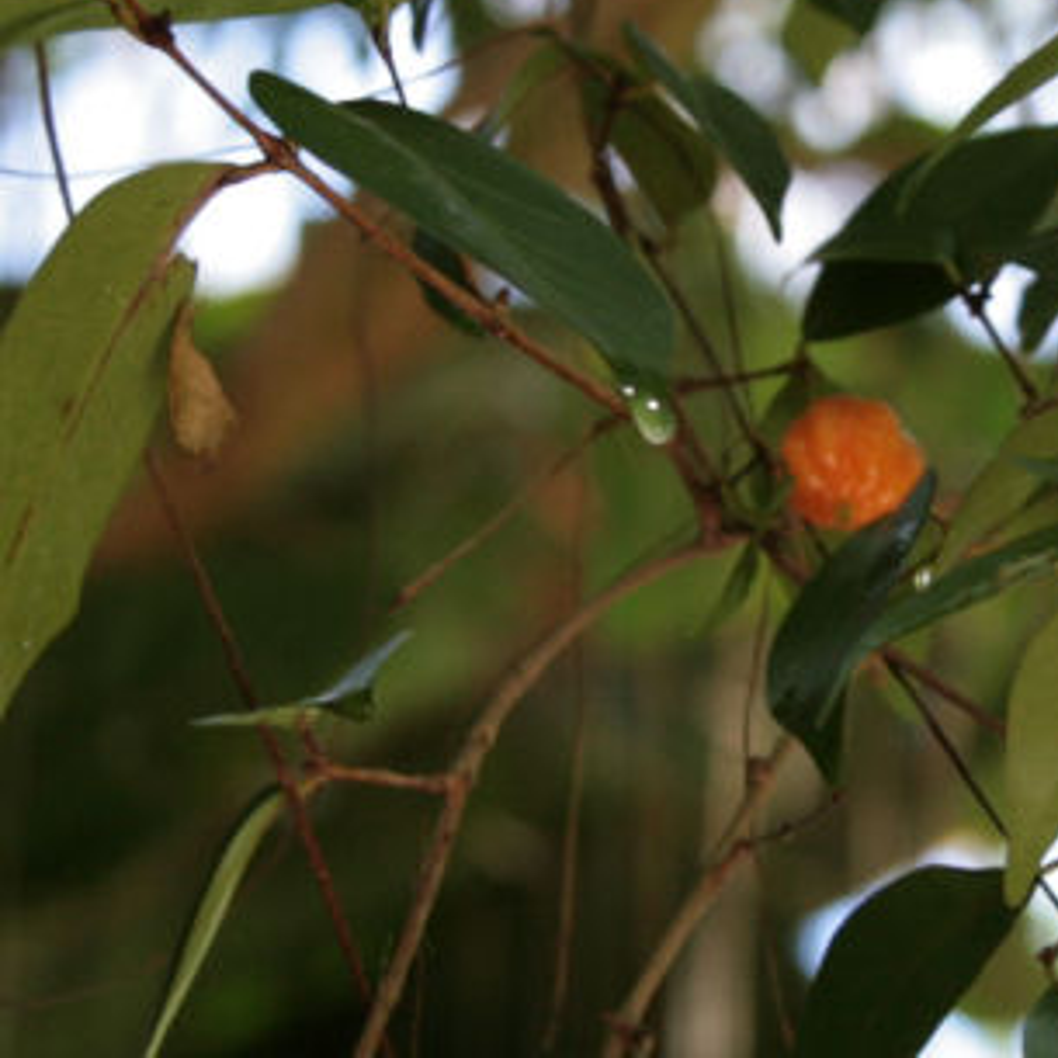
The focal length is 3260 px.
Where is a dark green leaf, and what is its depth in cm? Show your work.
Location: (490, 216)
Endpoints: (254, 74), (671, 334)
Size in pixels = sqrt((671 - 254)^2 + (334 - 74)^2) = 491 px
Real size: about 6.5 cm
Depth = focal length * real size / size in pixels = 3260 * 6.5 / 491 = 43.2 cm
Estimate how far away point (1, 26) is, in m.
0.48
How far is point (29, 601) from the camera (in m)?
0.48
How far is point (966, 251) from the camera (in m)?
0.54
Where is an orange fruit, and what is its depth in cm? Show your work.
Location: (848, 463)
Endpoints: (792, 473), (917, 449)
Size in pixels = sqrt((917 - 792)^2 + (473 - 449)^2) = 127 px
Real size: about 2.2 cm
Depth = focal length * real size / size in pixels = 3260 * 2.2 / 127 = 56.5 cm
